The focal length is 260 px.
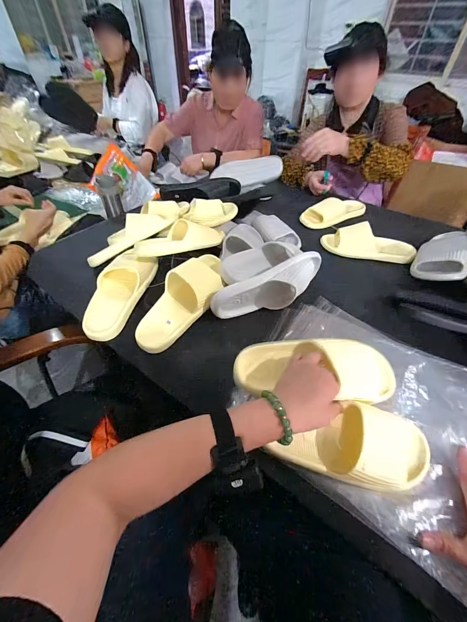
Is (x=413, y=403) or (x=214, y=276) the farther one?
(x=214, y=276)

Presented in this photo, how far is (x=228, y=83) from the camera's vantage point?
42.65 inches

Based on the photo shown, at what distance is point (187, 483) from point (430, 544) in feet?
0.98

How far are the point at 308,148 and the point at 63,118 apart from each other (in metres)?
1.67

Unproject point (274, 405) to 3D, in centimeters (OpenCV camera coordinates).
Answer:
(4.9, 11.5, 31.5)

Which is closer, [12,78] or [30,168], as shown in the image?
[30,168]

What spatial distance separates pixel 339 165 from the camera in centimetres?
108.1

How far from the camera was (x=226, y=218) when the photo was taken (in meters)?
0.72

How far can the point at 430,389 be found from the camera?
1.410 ft

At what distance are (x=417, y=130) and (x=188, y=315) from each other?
1.49 meters

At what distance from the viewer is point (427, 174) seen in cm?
172.3

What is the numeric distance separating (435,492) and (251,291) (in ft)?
1.39

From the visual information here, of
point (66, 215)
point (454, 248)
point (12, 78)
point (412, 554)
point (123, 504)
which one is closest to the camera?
point (123, 504)

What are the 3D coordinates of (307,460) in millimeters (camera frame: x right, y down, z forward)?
(103, 209, 363)

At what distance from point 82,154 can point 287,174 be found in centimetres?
113.8

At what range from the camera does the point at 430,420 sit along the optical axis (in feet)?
1.34

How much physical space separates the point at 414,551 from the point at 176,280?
0.53m

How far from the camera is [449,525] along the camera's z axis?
0.33 metres

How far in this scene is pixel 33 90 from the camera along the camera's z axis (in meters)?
1.56

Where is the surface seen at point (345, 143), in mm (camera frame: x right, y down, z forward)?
(352, -527, 815)

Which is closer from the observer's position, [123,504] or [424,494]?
[123,504]

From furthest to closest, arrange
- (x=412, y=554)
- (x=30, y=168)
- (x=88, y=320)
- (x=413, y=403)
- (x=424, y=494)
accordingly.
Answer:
(x=30, y=168) > (x=88, y=320) > (x=413, y=403) > (x=424, y=494) > (x=412, y=554)

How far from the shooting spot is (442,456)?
38.9 centimetres
